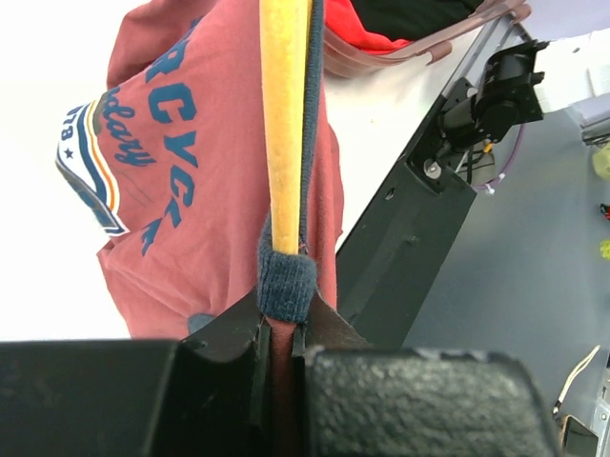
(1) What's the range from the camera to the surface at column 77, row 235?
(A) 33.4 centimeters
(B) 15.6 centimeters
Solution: (A)
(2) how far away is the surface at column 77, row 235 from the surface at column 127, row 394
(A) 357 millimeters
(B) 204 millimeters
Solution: (A)
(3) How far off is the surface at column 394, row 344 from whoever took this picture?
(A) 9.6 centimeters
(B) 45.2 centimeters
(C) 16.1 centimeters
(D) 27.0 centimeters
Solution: (B)
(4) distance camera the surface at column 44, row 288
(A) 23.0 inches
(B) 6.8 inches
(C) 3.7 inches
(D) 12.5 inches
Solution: (D)
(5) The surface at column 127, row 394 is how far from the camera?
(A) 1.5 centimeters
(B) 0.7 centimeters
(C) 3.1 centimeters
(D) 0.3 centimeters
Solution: (C)
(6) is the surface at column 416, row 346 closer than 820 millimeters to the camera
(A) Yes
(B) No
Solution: (A)
